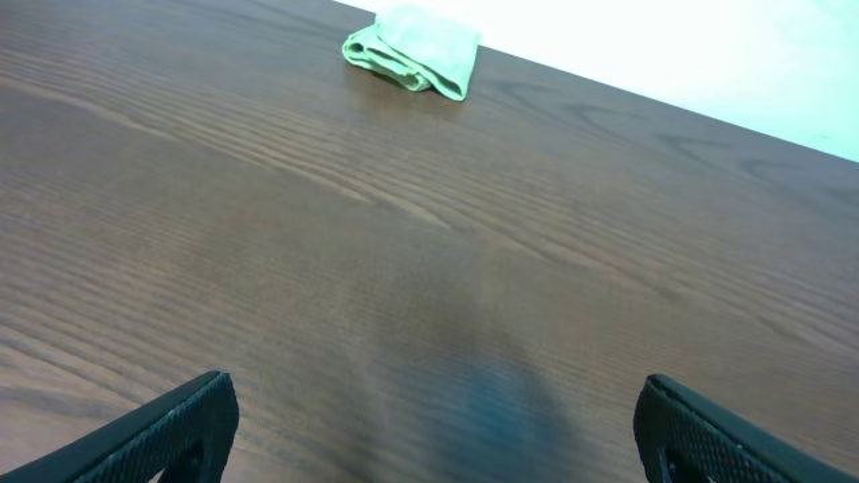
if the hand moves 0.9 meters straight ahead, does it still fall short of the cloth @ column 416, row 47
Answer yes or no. No.
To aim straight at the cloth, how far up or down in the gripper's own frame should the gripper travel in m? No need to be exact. Up 0.06 meters.
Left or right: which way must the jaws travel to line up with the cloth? Left.
